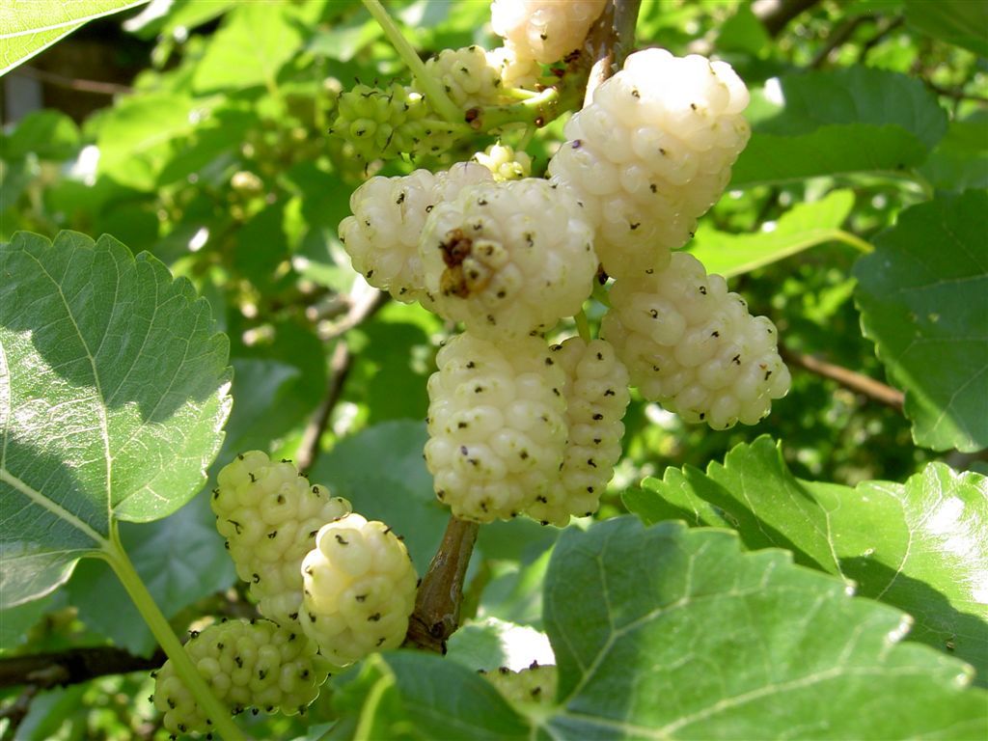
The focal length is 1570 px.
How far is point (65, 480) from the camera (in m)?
0.17
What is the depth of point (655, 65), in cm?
14.8
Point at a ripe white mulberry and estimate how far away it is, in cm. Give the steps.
Location: (652, 155)
Opposite edges: (605, 270), (699, 56)
Apparent span = √((699 − 605)² + (270 − 56)²) = 234 px
True span ≈ 2.2 cm
Depth = focal length × true span ÷ apparent span = 1570 × 2.2 ÷ 234 = 14.8 cm
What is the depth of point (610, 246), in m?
0.15
